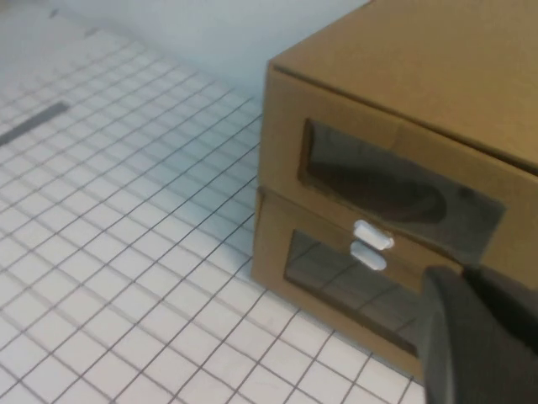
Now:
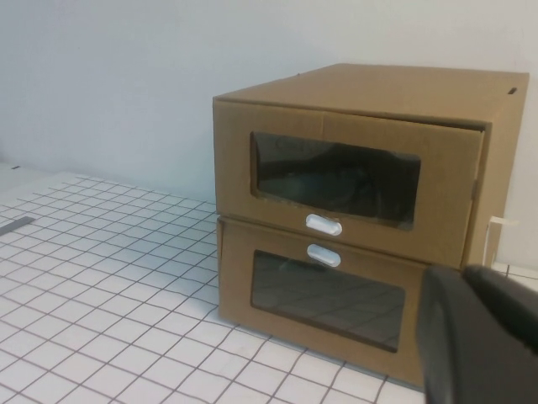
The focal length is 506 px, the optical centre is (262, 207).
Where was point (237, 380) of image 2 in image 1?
[262, 362]
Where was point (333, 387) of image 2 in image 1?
[357, 383]
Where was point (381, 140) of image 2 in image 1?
[462, 173]
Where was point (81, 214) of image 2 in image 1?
[118, 103]
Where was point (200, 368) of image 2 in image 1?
[226, 342]
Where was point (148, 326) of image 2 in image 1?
[179, 278]
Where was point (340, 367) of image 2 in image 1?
[366, 357]
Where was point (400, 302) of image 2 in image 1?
hidden
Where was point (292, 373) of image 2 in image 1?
[318, 359]
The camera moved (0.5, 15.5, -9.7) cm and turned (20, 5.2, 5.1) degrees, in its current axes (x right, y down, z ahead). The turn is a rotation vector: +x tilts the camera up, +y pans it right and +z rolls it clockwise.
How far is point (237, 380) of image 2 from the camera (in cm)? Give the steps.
Match in image 1: (262, 362)
Lens distortion: small
With the camera's turn undone = (262, 362) rotated by (-20, -5.2, -5.1) degrees = (237, 591)
Disparity in y = 591 − 380 = 211 px
Pixels from centre = 591 − 207 = 384 px
Depth = (focal length × move down − pixels from centre × move ahead) ÷ disparity = (506 × 15.5 − 384 × (-9.7)) ÷ 211 = (7843 − (-3724.8)) ÷ 211 = 11567.8 ÷ 211 = 54.8 cm
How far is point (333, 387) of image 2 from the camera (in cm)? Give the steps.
Match in image 1: (357, 383)
Lens distortion: small
With the camera's turn undone = (357, 383) rotated by (-20, -5.2, -5.1) degrees = (352, 604)
Disparity in y = 604 − 387 = 217 px
Pixels from centre = 604 − 207 = 397 px
Depth = (focal length × move down − pixels from centre × move ahead) ÷ disparity = (506 × 15.5 − 397 × (-9.7)) ÷ 217 = (7843 − (-3850.9)) ÷ 217 = 11693.9 ÷ 217 = 53.9 cm
